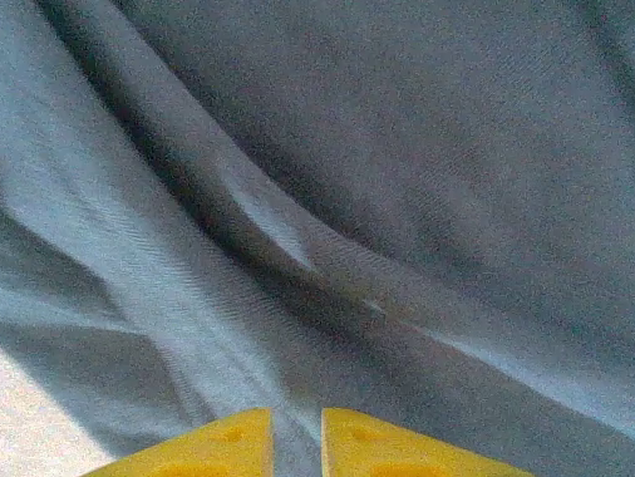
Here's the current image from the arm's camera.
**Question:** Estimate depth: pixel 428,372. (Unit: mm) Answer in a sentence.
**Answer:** Pixel 428,372 sits 121 millimetres from the camera.

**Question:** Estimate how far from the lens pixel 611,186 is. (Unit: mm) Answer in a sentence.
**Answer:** Pixel 611,186 lies at roughly 114 millimetres from the camera.

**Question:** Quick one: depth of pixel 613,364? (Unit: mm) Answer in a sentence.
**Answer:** Relative to the camera, pixel 613,364 sits at a depth of 121 millimetres.

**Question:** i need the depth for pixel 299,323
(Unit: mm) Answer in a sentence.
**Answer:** The distance from the camera to pixel 299,323 is 114 millimetres.

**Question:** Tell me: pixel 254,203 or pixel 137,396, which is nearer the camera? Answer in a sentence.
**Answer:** For pixel 254,203 versus pixel 137,396, closer to the camera is pixel 254,203.

